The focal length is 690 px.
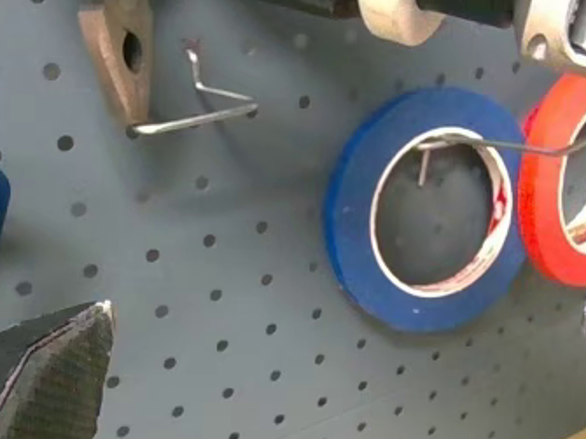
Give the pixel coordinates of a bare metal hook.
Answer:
[193,121]

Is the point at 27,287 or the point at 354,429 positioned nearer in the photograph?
the point at 27,287

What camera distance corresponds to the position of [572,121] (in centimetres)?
33.2

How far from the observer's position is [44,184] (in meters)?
0.233

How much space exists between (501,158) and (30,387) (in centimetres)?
28.7

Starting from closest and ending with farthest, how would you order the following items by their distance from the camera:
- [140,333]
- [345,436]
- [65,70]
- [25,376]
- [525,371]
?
[25,376]
[65,70]
[140,333]
[345,436]
[525,371]

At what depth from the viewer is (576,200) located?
384 mm

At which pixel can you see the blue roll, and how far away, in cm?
[427,209], 32.6 cm

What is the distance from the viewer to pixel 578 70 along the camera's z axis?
0.462 ft

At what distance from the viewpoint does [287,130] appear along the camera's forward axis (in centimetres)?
27.6

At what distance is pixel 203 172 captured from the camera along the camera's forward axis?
0.263 meters

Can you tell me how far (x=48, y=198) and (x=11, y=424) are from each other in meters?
0.179

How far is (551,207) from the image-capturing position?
1.114ft

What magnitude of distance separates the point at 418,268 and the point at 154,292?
0.133m

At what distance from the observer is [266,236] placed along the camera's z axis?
286 millimetres

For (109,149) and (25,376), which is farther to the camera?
(109,149)

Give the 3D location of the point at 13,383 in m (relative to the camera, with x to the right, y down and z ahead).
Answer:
(-0.030, 0.018, 0.072)

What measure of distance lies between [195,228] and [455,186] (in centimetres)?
13.4

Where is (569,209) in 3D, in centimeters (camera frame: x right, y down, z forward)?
(15.2, -0.5, 38.1)
